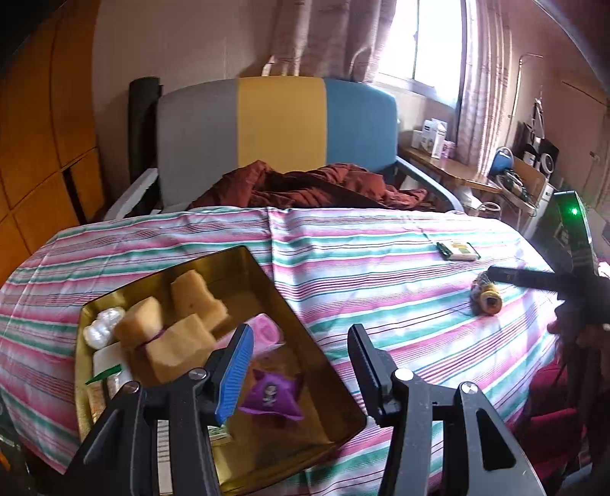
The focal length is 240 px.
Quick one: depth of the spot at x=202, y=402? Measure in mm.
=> It's roughly 62 millimetres from the lens.
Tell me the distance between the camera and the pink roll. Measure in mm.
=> About 218 millimetres from the camera.
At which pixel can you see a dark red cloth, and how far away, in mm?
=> x=317, y=187, 626 millimetres
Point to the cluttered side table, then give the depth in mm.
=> x=459, y=170, 1022 millimetres
